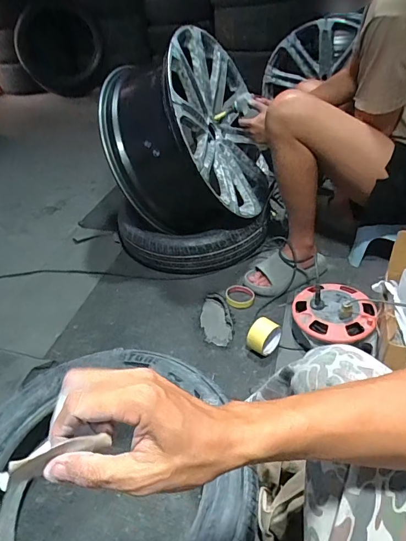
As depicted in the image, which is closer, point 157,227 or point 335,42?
point 157,227

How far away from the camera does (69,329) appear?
3.710 ft

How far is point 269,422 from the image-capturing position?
0.309 metres

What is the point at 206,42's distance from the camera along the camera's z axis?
1178mm

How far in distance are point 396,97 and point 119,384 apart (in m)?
0.894

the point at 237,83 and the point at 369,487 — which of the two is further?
the point at 237,83

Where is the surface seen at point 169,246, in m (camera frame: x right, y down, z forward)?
(-0.105, -0.075, 1.223)

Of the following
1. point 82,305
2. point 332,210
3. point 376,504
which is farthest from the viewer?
point 332,210

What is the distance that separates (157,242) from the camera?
1238 mm

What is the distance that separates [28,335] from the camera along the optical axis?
1.130 m

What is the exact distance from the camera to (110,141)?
3.619ft

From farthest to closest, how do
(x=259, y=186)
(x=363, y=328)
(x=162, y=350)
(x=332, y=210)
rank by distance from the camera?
(x=332, y=210) → (x=259, y=186) → (x=162, y=350) → (x=363, y=328)

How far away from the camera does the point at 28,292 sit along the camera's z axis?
4.247ft

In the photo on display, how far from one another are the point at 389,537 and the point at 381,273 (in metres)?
0.952

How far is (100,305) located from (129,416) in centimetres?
95.2

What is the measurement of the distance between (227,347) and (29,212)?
123.5cm

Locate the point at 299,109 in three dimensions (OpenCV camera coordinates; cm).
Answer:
(21.9, -36.4, 88.1)

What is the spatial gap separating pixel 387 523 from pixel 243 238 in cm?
95.0

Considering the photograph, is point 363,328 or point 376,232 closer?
point 363,328

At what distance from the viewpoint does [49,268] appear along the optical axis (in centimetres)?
142.7

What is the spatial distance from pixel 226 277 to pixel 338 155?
1.650 feet

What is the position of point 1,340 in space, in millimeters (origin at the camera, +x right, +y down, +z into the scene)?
(-581, 200, 1120)

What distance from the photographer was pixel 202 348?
1036mm
